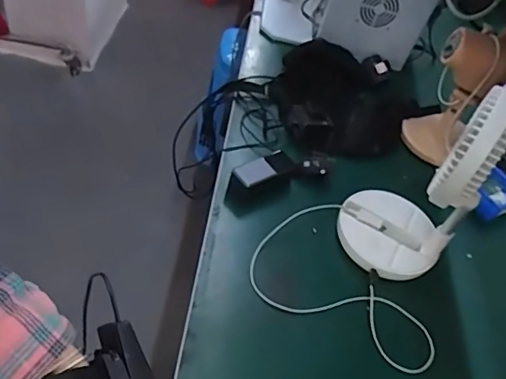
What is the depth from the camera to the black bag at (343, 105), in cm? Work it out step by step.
Opposite edges: (282, 60), (395, 145)
True size parallel to the image plane ≈ 33.0 cm
Size in pixels = sqrt((395 - 282)^2 + (145 - 60)^2) = 141 px
Focal length ≈ 490 px
Distance from the camera = focal length * true size / size in pixels = 490 * 33.0 / 141 = 114.7 cm
